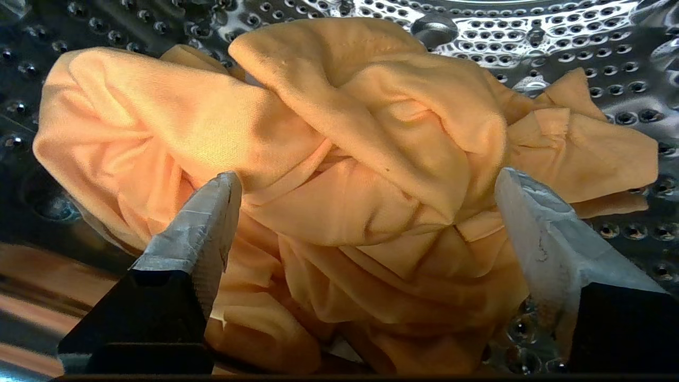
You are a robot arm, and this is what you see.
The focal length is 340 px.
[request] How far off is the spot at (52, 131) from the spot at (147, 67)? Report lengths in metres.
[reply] The spot at (147, 67) and the spot at (52, 131) sit about 0.054 metres from each other.
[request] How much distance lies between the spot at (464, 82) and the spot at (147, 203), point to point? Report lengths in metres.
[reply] Straight-line distance, the spot at (464, 82) to the spot at (147, 203): 0.145 metres.
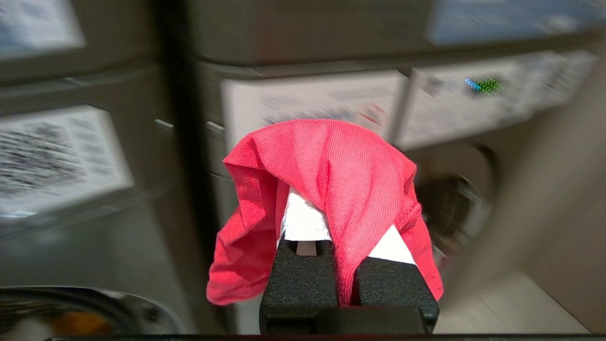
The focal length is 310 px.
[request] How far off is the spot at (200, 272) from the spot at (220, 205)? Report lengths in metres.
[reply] The spot at (220, 205) and the spot at (200, 272) sit about 0.129 metres from each other.
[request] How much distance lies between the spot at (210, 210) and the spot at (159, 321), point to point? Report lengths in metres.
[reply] Straight-line distance, the spot at (210, 210) to the spot at (159, 321): 0.213 metres.
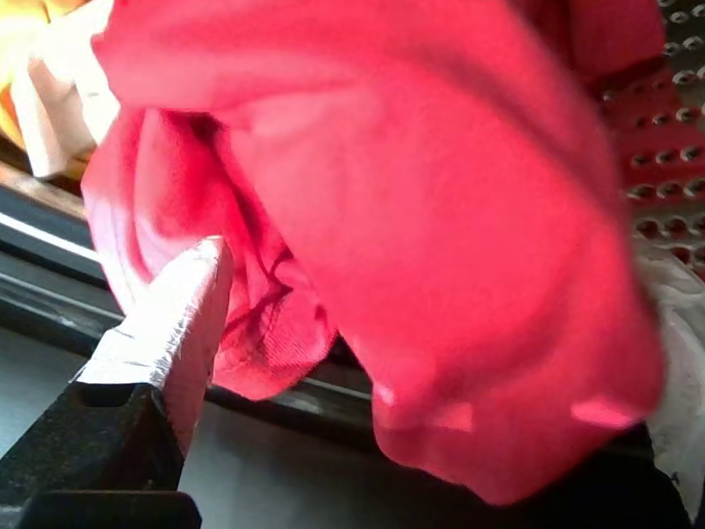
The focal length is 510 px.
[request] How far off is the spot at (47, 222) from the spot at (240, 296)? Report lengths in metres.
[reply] The spot at (240, 296) and the spot at (47, 222) sit about 0.085 metres from each other.
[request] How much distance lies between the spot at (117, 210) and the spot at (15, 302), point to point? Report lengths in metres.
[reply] Straight-line distance, the spot at (117, 210) to the spot at (15, 302): 0.061 metres.
